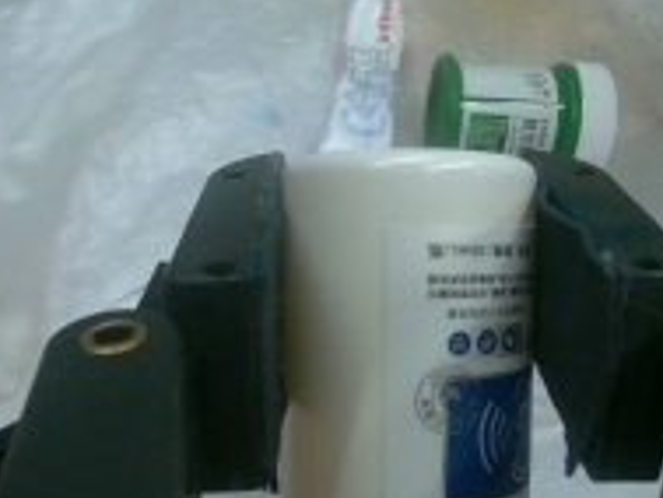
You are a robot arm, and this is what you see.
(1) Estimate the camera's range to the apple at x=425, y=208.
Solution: can't see any apple
